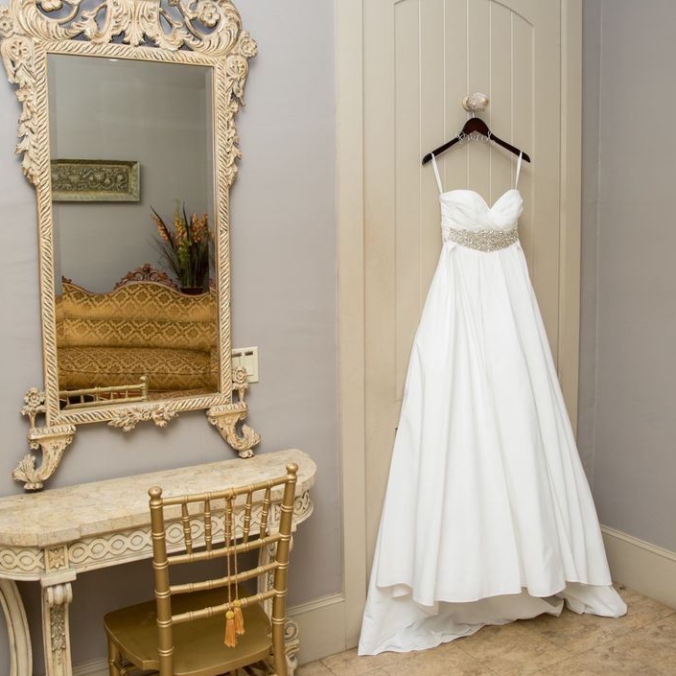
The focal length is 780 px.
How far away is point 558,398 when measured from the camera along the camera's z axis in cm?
285

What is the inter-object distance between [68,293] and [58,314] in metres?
0.06

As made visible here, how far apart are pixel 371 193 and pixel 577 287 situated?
1.07 m

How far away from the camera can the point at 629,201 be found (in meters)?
3.09

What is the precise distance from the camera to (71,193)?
84.1 inches

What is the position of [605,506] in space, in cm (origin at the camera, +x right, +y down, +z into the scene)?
(113, 71, 328)

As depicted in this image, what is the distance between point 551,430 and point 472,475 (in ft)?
1.21

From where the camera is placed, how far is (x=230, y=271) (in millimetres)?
2401

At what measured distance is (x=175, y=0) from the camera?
7.35 feet

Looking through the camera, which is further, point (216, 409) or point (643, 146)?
point (643, 146)

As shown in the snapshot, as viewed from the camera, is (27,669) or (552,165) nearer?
(27,669)

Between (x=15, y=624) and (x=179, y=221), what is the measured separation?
1.19m

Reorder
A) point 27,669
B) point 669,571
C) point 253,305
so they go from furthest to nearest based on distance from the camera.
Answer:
point 669,571, point 253,305, point 27,669

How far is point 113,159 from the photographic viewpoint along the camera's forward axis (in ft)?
7.18

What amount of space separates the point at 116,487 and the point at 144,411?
23 cm

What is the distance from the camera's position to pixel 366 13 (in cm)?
258

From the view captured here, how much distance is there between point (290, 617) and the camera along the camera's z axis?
260 cm

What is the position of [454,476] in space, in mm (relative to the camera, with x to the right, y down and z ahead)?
(392, 463, 2611)

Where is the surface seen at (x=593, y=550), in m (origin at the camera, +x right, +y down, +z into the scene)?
(0.92, 0.77, 2.80)

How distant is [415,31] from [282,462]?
1.54m

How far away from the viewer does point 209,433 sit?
2424 mm

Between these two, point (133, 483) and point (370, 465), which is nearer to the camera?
point (133, 483)

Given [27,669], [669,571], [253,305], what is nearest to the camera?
[27,669]
